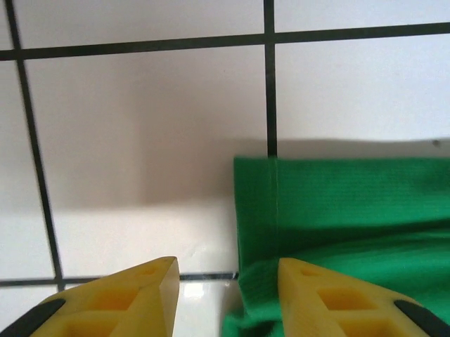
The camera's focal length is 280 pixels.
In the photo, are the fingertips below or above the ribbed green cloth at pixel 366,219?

below

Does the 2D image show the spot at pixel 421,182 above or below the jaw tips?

above

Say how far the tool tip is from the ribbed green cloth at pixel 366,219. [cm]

6.2 cm

